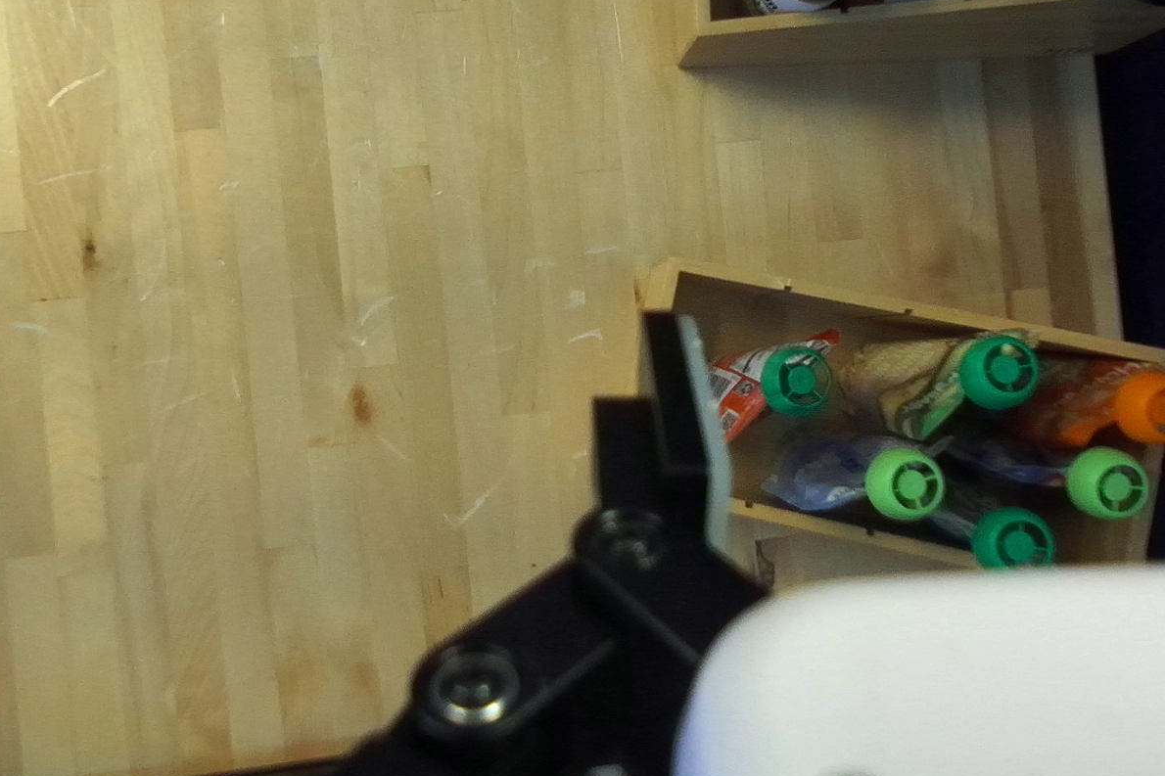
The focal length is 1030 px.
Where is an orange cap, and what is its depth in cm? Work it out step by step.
Position in the image: (1156, 403)
Opposite edges: (1156, 371), (1156, 443)
Apparent size = 443 - 371 = 72 px
Physical size ≈ 3.2 cm
Depth = focal length * physical size / apparent size = 1030 * 3.2 / 72 = 45.8 cm
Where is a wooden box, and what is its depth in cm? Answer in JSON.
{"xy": [1065, 18], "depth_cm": 54.6}
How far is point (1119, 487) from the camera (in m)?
0.462
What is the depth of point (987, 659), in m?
0.083
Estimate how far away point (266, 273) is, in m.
0.587
